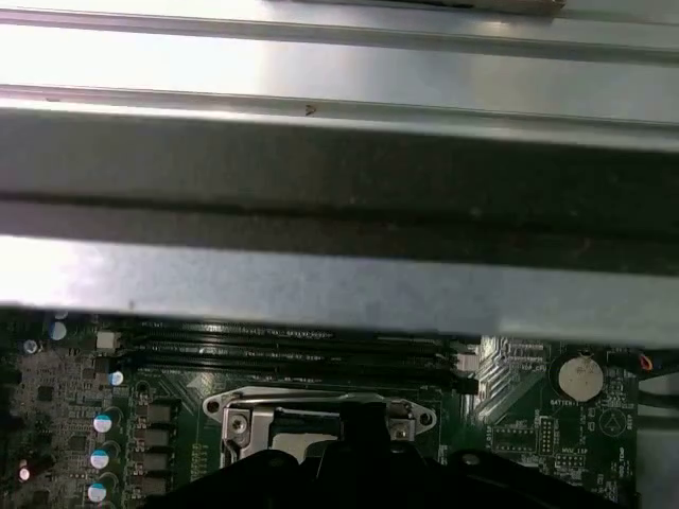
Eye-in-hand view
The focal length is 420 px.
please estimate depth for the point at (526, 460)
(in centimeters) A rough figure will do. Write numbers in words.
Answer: Nineteen centimetres
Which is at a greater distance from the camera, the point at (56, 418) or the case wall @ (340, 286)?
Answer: The point at (56, 418)
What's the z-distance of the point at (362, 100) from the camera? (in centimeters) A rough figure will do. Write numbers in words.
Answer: Twenty-two centimetres
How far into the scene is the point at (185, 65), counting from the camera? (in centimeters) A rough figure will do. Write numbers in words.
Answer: Twenty-two centimetres
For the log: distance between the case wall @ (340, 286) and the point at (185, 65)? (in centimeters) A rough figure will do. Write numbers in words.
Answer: Twenty-two centimetres
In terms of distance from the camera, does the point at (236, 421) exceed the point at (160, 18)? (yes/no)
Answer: No
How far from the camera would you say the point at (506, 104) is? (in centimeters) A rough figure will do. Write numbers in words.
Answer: Twenty-two centimetres
